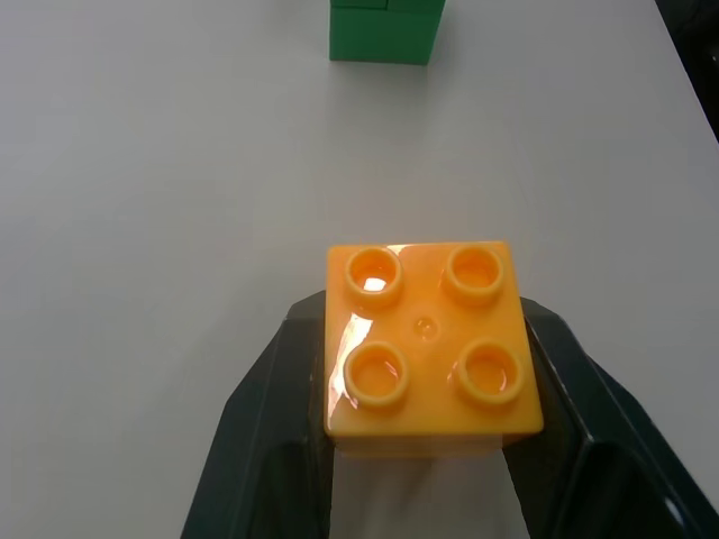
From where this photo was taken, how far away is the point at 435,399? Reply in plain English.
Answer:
Close to 6.8 centimetres.
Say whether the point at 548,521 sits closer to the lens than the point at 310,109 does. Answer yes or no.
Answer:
Yes
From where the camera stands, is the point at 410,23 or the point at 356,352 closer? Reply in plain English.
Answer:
The point at 356,352 is the nearer one.
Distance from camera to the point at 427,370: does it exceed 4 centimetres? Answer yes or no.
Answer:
Yes
